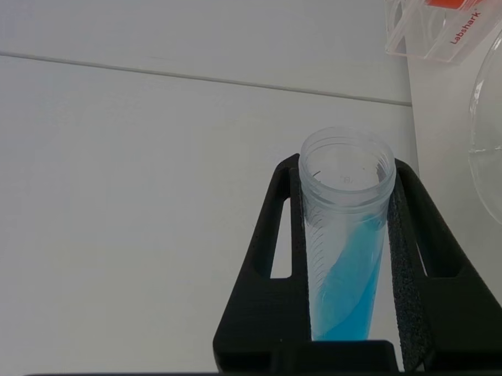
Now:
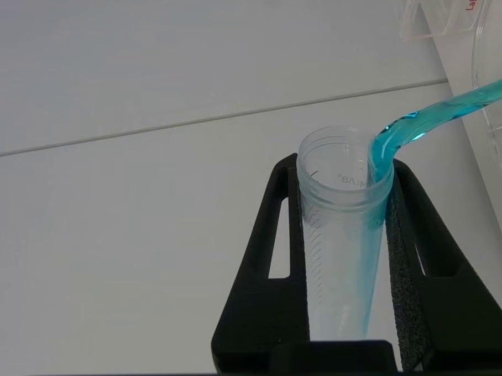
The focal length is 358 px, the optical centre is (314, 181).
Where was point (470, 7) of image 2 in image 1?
[454, 40]
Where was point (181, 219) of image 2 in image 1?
[106, 172]
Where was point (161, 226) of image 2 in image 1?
[79, 174]
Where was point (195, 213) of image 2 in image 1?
[124, 170]
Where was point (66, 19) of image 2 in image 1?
out of view
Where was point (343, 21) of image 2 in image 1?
[327, 17]
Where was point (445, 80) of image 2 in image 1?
[408, 103]
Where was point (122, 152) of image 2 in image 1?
[50, 80]
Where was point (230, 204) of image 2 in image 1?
[166, 168]
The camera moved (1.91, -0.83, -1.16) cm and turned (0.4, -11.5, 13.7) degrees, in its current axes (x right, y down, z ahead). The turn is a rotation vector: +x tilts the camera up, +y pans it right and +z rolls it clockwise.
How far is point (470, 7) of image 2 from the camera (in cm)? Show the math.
In image 1: (454, 40)
Lens distortion: small
Without the rotation = (454, 40) rotated by (-0.4, 11.5, -13.7) degrees = (501, -11)
Shift in x = 501 − 470 = 31 px
Pixels from centre = 501 − 314 = 187 px
Depth = (focal length × move right − pixels from centre × move ahead) ÷ shift = (358 × 1.91 − 187 × (-1.16)) ÷ 31 = (683.78 − (-216.92)) ÷ 31 = 900.7 ÷ 31 = 29.1 cm
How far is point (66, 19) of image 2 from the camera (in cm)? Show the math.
In image 1: out of view, so can't triangulate
Depth by eye ≈ 48.7 cm
